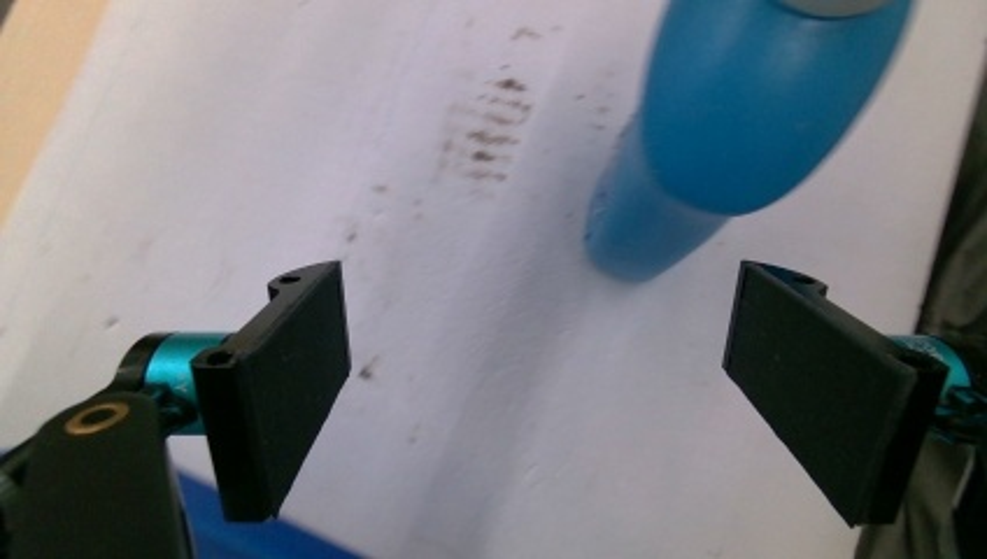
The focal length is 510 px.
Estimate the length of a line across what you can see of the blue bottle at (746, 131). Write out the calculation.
True span ≈ 4.3 cm
Edges: (645, 91), (818, 160)
Span in the image = √((818 - 645)² + (160 - 91)²) = 186 px
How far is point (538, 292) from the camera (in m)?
0.272
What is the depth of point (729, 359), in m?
0.115
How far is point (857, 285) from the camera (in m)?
0.260
